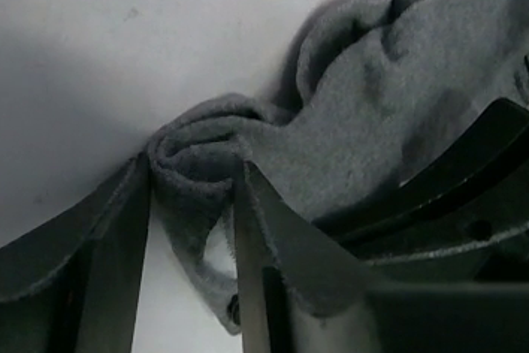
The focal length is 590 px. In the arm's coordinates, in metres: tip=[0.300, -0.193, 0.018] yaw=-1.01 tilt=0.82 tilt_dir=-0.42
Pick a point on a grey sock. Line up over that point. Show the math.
Grey sock: pixel (401, 66)
Where the gripper would land: (173, 160)
Offset right in the picture ≈ 0.089 m
Offset up in the picture ≈ 0.006 m
Picture right, in the arm's axes = (cos(yaw), sin(yaw)) = (cos(-1.01), sin(-1.01)) = (0.532, -0.847)
Picture up, in the arm's axes = (-sin(yaw), cos(yaw)) = (0.847, 0.532)
Move = offset right × picture right + offset up × picture up = 0.089 × (0.532, -0.847) + 0.006 × (0.847, 0.532) = (0.052, -0.072) m
Goal = tip + move = (0.300, -0.193) + (0.052, -0.072) = (0.352, -0.265) m
Distance to move = √(0.052² + (-0.072)²) = 0.089 m
Lined up already (within 0.02 m)? 0.089 ≥ 0.02, so no
